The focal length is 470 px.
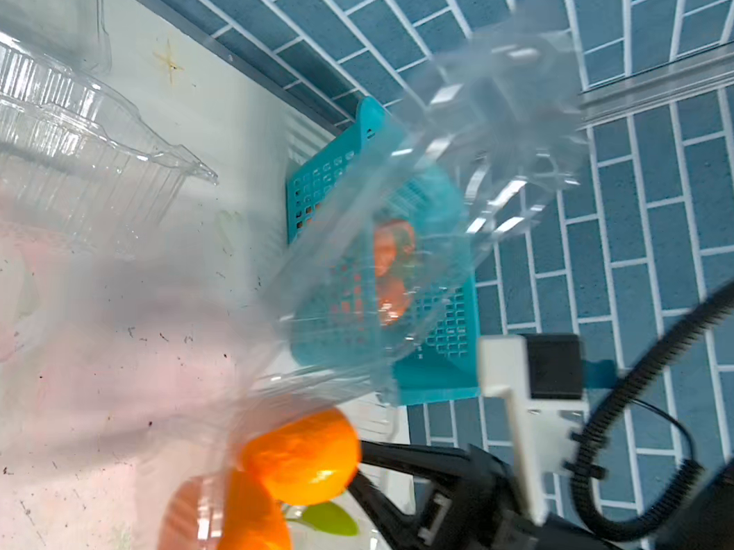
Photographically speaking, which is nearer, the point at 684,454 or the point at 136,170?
the point at 136,170

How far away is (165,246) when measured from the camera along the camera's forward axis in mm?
333

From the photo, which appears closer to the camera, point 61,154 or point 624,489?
point 61,154

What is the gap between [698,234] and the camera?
69.8 centimetres

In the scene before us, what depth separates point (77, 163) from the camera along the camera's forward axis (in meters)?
0.270

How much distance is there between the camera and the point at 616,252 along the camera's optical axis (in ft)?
2.388

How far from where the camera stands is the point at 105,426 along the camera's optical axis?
263 mm

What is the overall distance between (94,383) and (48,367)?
32mm

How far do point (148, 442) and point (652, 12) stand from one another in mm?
618

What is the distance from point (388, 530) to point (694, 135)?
646 millimetres

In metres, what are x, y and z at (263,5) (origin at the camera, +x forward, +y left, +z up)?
(0.429, 0.098, 0.231)

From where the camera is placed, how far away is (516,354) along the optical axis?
0.828ft

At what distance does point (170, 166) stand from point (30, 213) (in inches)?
5.10

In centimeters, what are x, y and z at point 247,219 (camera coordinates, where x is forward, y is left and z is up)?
(43.3, 11.5, 4.8)

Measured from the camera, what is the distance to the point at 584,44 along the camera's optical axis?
24.06 inches

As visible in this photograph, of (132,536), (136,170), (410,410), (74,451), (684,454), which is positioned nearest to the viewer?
(74,451)

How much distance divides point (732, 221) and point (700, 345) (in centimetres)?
13.9

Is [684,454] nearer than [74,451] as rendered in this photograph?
No

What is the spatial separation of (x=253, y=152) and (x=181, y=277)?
0.535ft

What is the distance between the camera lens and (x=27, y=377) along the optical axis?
0.221 meters

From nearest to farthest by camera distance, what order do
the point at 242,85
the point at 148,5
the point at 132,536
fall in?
the point at 132,536
the point at 148,5
the point at 242,85

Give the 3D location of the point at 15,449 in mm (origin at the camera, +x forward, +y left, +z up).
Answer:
(210, 189, -90)

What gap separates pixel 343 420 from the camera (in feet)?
0.797
